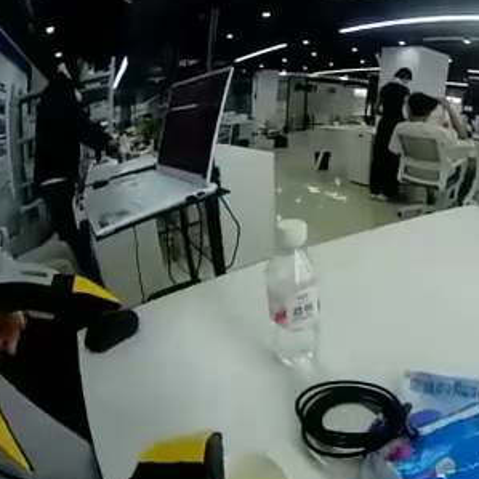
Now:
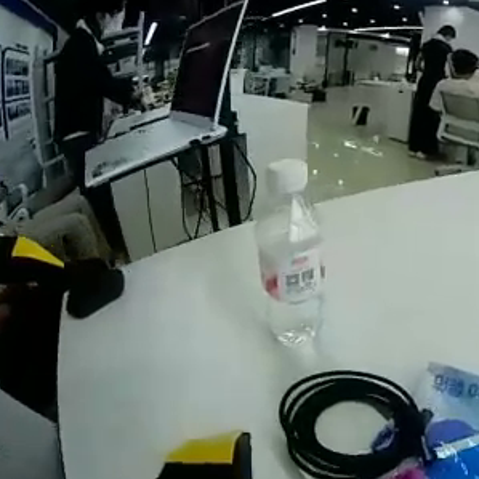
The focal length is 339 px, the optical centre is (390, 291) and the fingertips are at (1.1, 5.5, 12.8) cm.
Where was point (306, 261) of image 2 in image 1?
[307, 297]
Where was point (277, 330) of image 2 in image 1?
[282, 354]
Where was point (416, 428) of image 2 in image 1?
[400, 417]
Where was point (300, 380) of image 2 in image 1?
[306, 389]
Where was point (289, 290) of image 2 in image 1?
[295, 319]
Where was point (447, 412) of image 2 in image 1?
[422, 404]
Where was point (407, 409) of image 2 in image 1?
[393, 404]
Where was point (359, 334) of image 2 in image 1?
[349, 352]
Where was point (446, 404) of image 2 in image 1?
[420, 399]
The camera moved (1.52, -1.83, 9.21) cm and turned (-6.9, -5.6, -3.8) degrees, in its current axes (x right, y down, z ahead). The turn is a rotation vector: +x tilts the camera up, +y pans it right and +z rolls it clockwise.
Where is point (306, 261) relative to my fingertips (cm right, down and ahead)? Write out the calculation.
Match in image 1: (307, 297)
Lens distortion: small
Without the rotation = (307, 297) rotated by (6.9, 5.6, 3.8) degrees = (342, 252)
Shift in x = 342 - 306 = 36 px
Pixels from centre = 342 - 390 = -48 px
Depth = (focal length * move right - pixels from centre * move ahead) / shift = (339 * 1.52 - (-48) * 9.21) / 36 = (515.28 - (-442.08)) / 36 = 957.36 / 36 = 26.6 cm
Right of the camera = (x - centre x) * depth / focal length = (306 - 390) * 26.6 / 339 = -6.6 cm
Down from the camera = (y - centre y) * depth / focal length = (261 - 291) * 26.6 / 339 = -2.4 cm
Offset = (right, down, depth) - fingertips = (-6.6, -2.4, 26.6) - (1.1, 5.5, 12.8) = (-7.7, -7.9, 13.8) cm
Between the fingers? no
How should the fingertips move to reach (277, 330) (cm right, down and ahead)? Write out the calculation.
Match in image 1: (282, 354)
Lens distortion: small
Without the rotation = (282, 354) rotated by (6.9, 5.6, 3.8) degrees = (316, 306)
Shift in x = 316 - 277 = 39 px
Pixels from centre = 316 - 390 = -74 px
Depth = (focal length * move right - pixels from centre * move ahead) / shift = (339 * 1.52 - (-74) * 9.21) / 39 = (515.28 - (-681.54)) / 39 = 1196.82 / 39 = 30.7 cm
Right of the camera: about -10.7 cm
Down from the camera: about 3.7 cm
Offset = (right, down, depth) - fingertips = (-10.7, 3.7, 30.7) - (1.1, 5.5, 12.8) = (-11.8, -1.8, 17.9) cm
Between the fingers? no
